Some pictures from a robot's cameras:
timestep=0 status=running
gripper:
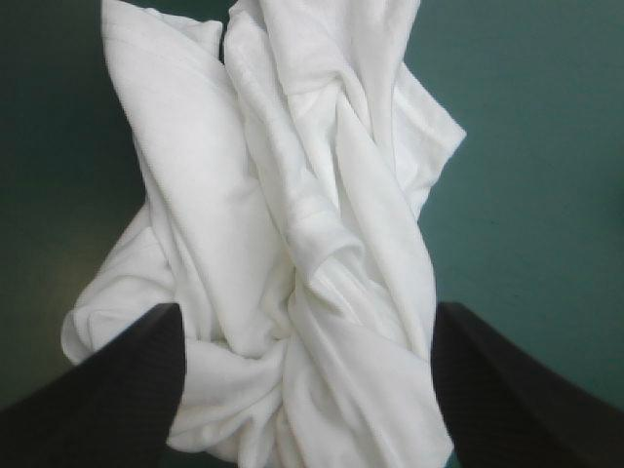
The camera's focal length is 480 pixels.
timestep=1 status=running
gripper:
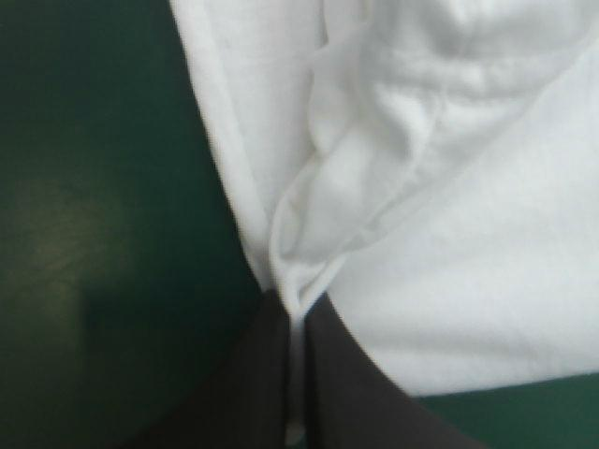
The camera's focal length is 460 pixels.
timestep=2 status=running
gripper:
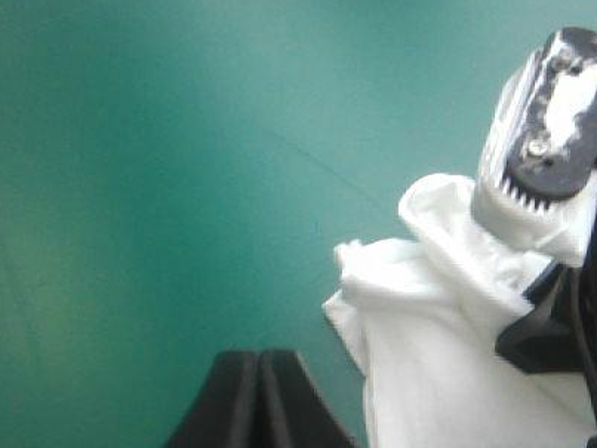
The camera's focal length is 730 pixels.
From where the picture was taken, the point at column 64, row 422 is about 42.5 centimetres away.
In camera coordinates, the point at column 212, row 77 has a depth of 51.5 centimetres.
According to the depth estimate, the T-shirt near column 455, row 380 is 38.1 centimetres from the camera.
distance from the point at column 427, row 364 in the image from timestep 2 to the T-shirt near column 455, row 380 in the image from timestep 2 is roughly 1.6 centimetres
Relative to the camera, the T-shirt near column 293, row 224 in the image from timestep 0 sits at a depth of 22.4 centimetres.
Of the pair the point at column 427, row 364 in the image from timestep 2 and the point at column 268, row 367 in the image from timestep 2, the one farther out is the point at column 427, row 364 in the image from timestep 2.
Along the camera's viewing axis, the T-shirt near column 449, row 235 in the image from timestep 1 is 11.6 centimetres out.
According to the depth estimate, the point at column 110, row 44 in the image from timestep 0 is 22.6 centimetres from the camera.
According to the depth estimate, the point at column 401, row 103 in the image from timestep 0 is 25.5 centimetres from the camera.
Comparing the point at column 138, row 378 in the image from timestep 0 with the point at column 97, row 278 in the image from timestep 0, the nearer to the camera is the point at column 138, row 378 in the image from timestep 0.
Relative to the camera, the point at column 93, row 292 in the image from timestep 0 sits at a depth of 21.8 centimetres.
